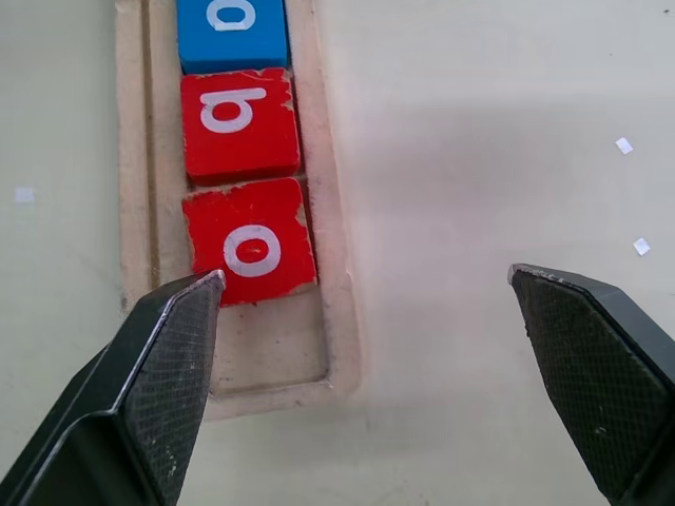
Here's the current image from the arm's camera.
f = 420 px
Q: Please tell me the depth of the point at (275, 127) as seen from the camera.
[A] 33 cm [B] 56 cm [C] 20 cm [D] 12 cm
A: D
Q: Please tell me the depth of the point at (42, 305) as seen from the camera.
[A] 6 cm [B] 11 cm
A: B
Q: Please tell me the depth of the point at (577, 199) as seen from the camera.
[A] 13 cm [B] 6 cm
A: A
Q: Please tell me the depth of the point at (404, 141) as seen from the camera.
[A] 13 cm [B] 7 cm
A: A
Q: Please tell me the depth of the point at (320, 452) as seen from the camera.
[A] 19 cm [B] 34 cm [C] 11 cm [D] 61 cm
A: C
